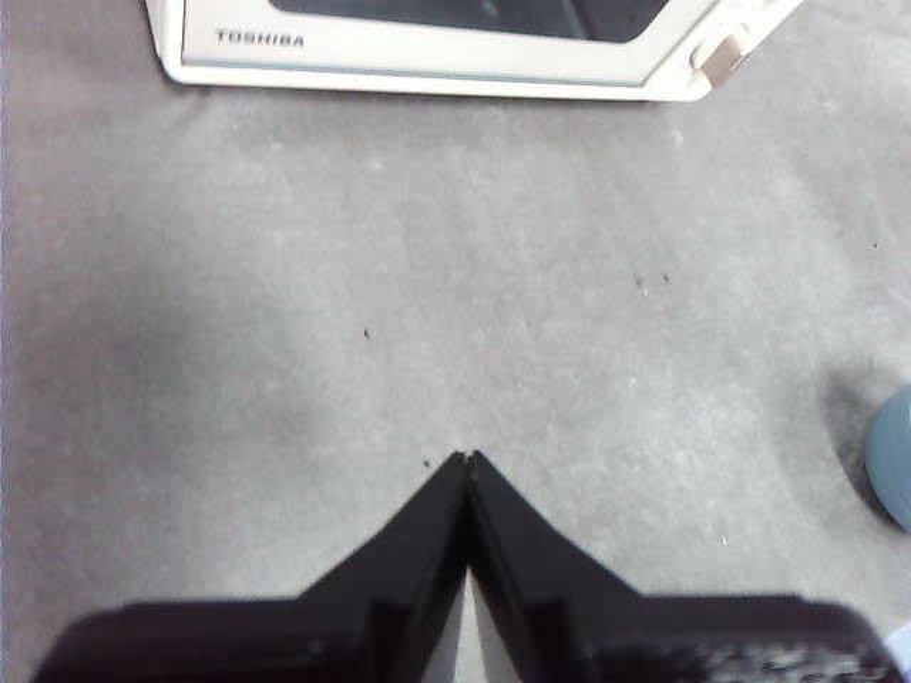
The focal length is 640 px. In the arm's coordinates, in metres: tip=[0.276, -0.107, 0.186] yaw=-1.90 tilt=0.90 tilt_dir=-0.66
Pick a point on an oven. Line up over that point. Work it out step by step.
Oven: at (426, 50)
Where the gripper would land: (314, 579)
Gap right in the picture ≈ 0.021 m
Gap up in the picture ≈ 0.258 m
Picture right, in the arm's axes = (cos(yaw), sin(yaw)) = (cos(-1.90), sin(-1.90)) = (-0.323, -0.946)
Picture up, in the arm's axes = (-sin(yaw), cos(yaw)) = (0.946, -0.323)
Move = gap right × picture right + gap up × picture up = 0.021 × (-0.323, -0.946) + 0.258 × (0.946, -0.323) = (0.237, -0.103) m
Goal = tip + move = (0.276, -0.107) + (0.237, -0.103) = (0.513, -0.210) m
Length of the move = √(0.237² + (-0.103)²) = 0.258 m
Already lined up (within 0.02 m)? 0.258 ≥ 0.02, so no
